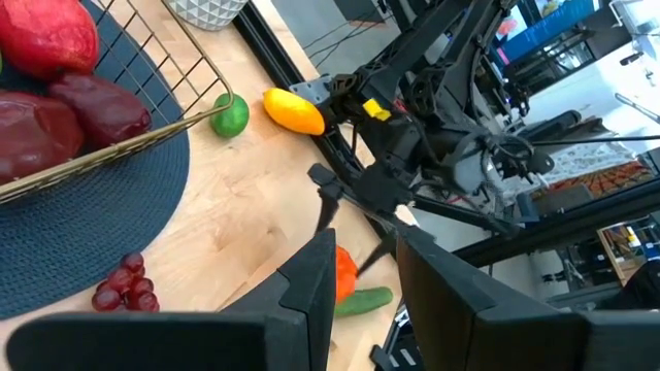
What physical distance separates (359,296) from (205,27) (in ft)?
1.588

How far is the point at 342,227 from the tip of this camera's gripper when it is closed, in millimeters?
477

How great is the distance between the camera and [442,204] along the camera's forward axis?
1.919 feet

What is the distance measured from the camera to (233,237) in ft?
1.351

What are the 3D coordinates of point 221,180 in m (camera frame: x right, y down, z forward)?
(-0.145, -0.010, 0.435)

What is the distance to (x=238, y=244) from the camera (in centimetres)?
41.2

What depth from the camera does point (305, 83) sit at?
656 mm

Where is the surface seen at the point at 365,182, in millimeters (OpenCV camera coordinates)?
(41, -7, 417)

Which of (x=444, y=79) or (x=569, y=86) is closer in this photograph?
(x=444, y=79)

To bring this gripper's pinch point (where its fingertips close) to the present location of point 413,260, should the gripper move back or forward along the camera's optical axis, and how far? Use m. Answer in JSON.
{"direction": "back", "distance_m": 0.022}

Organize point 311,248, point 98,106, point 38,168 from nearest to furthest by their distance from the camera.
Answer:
1. point 311,248
2. point 38,168
3. point 98,106

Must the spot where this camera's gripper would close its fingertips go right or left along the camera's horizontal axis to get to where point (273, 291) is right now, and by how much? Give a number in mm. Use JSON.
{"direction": "left", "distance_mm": 22}

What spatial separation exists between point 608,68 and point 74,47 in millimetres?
5747

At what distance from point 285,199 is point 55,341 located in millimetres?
474

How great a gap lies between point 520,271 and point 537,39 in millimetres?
3679

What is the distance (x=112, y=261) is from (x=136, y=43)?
0.286 m

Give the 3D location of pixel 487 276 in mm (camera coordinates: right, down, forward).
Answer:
(33, 19, 71)

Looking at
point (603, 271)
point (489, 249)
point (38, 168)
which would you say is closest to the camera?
point (38, 168)

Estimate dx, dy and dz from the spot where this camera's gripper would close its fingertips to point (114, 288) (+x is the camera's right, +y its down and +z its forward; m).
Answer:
(-0.187, 0.062, 0.160)

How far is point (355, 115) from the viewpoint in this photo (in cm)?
60.5

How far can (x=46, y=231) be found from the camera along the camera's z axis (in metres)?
0.275

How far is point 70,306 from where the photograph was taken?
10.53 inches

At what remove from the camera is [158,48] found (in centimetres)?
45.2

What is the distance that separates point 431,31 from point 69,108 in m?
0.493

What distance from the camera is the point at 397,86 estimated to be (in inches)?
22.81

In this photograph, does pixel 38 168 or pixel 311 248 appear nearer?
pixel 311 248

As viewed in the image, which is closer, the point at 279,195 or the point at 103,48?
the point at 103,48
